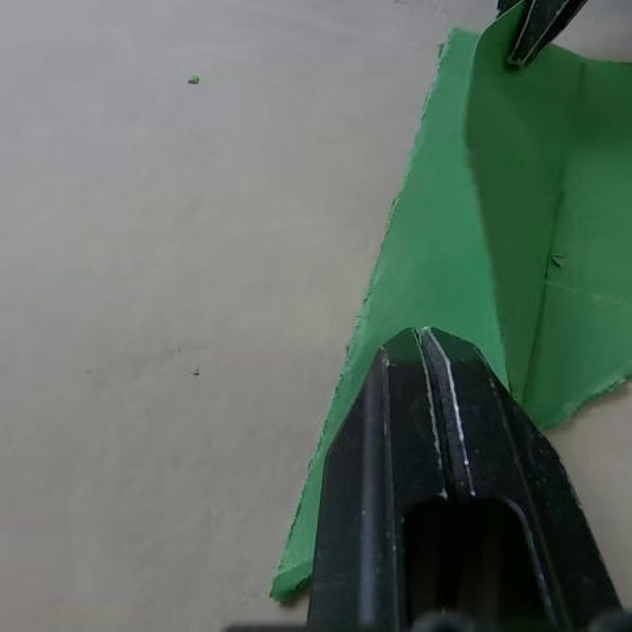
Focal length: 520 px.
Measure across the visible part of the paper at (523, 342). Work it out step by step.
Physical size: about 5.5 cm
Opposite edges: (366, 292), (626, 376)
Size in pixels = sqrt((626 - 366)^2 + (376 - 292)^2) = 273 px
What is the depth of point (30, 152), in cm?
13.4
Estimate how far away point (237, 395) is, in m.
0.10
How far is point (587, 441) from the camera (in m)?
0.10
